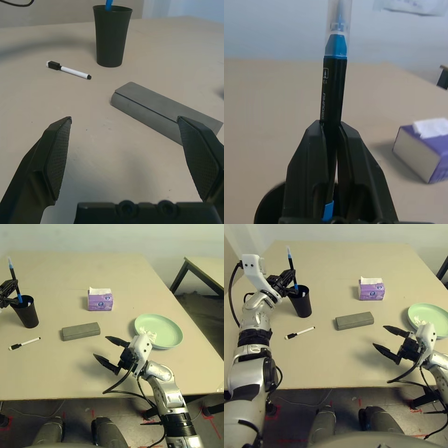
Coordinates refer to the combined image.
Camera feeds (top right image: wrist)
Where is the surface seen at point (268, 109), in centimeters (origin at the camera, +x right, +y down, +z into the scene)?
(-16.2, -0.7, 51.1)

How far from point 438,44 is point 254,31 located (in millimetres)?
1056

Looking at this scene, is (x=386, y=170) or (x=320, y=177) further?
(x=386, y=170)

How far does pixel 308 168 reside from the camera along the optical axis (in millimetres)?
83

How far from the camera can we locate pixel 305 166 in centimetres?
8.5

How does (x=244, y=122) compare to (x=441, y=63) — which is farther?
(x=441, y=63)

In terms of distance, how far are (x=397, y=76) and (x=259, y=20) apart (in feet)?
1.961

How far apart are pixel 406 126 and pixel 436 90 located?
0.444 meters

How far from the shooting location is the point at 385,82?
2.612 ft

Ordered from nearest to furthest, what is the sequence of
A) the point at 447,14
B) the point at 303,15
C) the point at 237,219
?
the point at 237,219
the point at 303,15
the point at 447,14

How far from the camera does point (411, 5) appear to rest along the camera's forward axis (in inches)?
46.07

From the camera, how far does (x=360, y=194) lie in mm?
83

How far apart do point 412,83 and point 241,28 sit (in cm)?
69.6

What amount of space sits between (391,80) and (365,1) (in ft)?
1.511

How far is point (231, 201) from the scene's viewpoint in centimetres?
27.5

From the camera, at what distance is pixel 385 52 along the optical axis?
1235 mm

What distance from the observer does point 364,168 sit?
89 millimetres

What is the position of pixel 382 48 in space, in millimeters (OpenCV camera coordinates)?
(246, -336, 1215)

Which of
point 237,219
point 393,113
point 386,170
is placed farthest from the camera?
point 393,113

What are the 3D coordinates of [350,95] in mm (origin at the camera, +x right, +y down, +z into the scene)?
(41, -48, 651)

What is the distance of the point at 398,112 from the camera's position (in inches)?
23.79

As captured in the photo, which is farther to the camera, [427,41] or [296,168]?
[427,41]

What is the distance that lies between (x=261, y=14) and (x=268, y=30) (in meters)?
0.065
